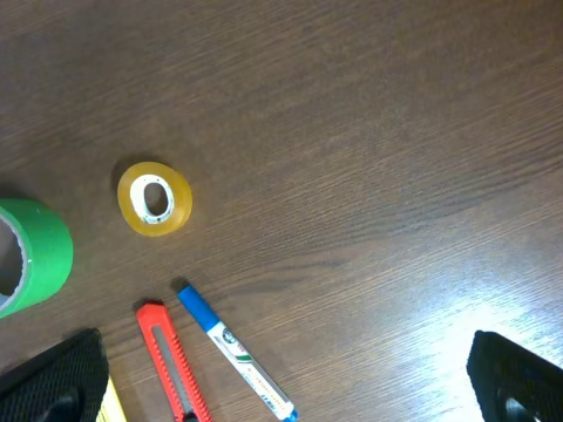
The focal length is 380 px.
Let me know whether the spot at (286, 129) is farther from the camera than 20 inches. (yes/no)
No.
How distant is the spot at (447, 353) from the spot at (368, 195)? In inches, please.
About 5.8 inches.
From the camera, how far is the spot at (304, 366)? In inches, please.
About 12.4 inches.
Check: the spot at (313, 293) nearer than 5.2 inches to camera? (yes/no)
No.
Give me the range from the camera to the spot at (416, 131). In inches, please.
About 12.1 inches.
